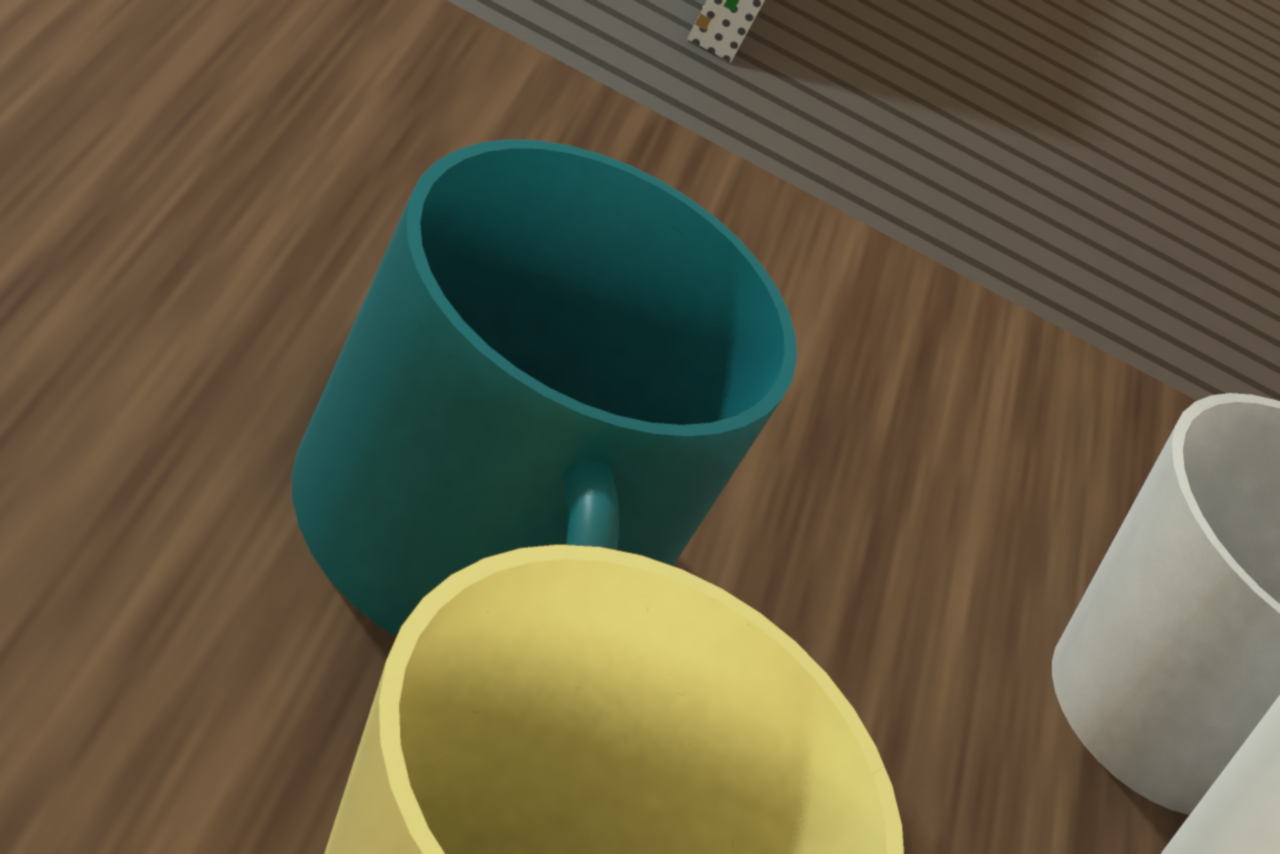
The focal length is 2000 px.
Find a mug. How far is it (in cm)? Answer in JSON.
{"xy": [573, 315], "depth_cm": 48.2}
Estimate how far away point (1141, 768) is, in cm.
49.7
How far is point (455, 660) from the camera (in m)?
0.325
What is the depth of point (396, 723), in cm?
28.6
